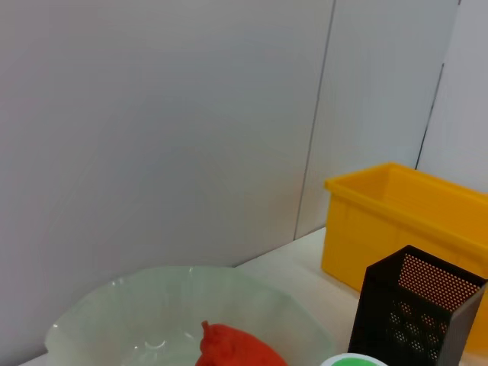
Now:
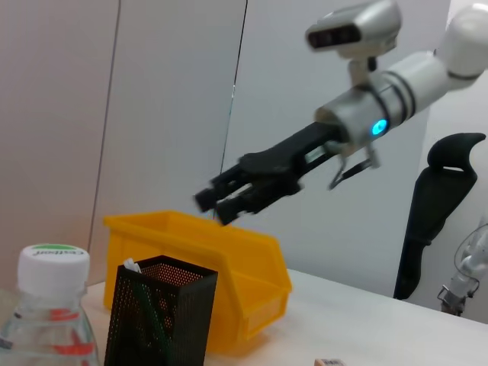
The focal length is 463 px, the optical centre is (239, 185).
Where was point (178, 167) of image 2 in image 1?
[392, 99]
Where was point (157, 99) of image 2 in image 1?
[379, 23]
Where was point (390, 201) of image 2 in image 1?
out of view
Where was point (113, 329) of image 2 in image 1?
[358, 332]
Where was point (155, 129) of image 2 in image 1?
[373, 60]
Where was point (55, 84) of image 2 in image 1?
[278, 30]
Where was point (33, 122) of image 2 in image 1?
[256, 79]
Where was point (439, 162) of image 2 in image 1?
out of view
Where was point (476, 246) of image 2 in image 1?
out of view
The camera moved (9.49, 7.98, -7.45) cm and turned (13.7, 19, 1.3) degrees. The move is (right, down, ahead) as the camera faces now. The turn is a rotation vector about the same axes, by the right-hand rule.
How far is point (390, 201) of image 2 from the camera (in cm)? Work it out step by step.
Same point in image 1: out of view, so can't triangulate
Depth by eye ≈ 92.7 cm
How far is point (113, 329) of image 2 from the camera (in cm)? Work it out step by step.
Same point in image 1: (358, 332)
Lens distortion: small
Without the rotation = (358, 332) rotated by (-13.7, -19, -1.3) degrees = (210, 459)
Shift in y = 459 - 329 = 130 px
Pixels from centre = 459 - 185 = 274 px
Depth = (focal length · move down - pixels from centre · move ahead) / shift = (463 · 7.98 - 274 · (-7.45)) / 130 = (3694.74 - (-2041.3)) / 130 = 5736.04 / 130 = 44.1 cm
